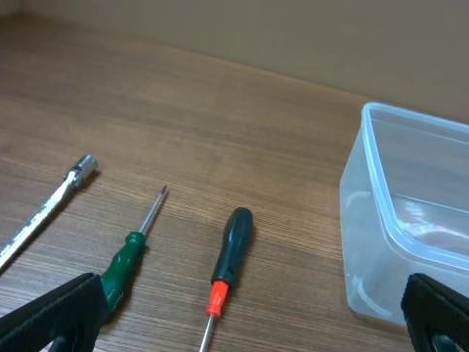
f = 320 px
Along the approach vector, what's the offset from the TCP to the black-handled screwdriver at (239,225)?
around 0.153 m
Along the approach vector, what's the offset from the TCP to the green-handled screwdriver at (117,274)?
around 0.097 m
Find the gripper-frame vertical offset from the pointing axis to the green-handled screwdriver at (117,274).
down by 0.086 m
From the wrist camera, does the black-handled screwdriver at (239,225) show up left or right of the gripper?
left
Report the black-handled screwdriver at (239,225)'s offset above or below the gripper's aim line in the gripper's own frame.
down by 0.083 m
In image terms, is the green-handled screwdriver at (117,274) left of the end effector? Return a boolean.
true
